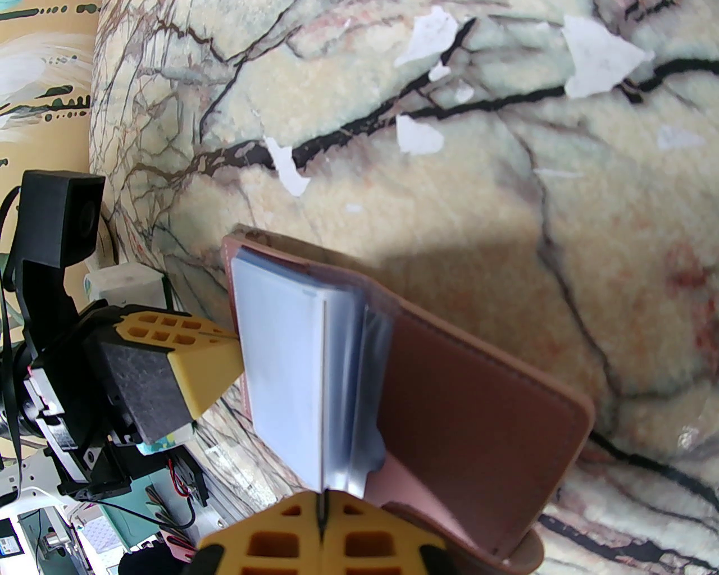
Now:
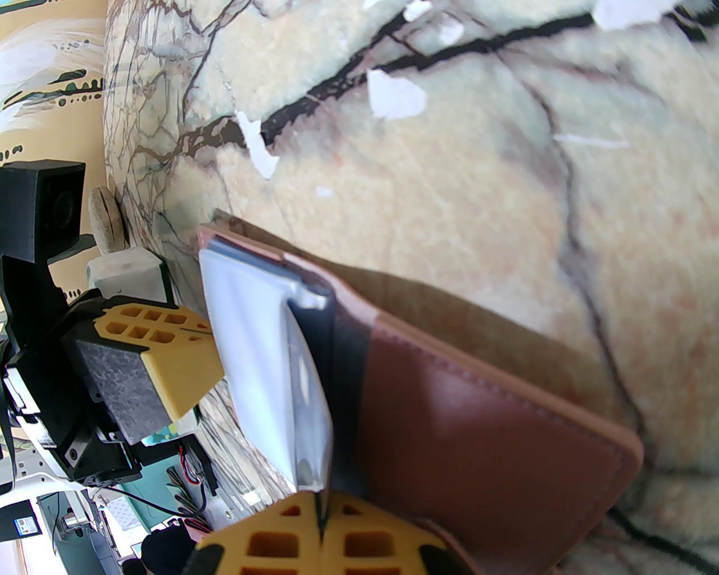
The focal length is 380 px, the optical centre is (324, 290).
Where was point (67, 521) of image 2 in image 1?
[49, 540]
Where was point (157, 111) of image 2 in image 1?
[166, 131]
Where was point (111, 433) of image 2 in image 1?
[126, 436]
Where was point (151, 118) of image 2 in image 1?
[157, 137]
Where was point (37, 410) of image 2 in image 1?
[61, 410]
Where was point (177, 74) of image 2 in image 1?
[193, 97]
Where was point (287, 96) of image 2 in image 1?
[321, 128]
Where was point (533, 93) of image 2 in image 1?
[520, 141]
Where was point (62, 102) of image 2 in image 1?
[48, 117]
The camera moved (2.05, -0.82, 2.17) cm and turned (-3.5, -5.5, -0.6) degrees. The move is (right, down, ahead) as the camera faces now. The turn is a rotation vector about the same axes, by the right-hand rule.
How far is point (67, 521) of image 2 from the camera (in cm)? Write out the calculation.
Match in image 1: (49, 540)
Lens distortion: too large to triangulate
Estimated depth ≈ 58.4 cm
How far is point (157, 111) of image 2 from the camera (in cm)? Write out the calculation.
Match in image 1: (166, 131)
Lens distortion: too large to triangulate
Estimated depth ≈ 19.2 cm
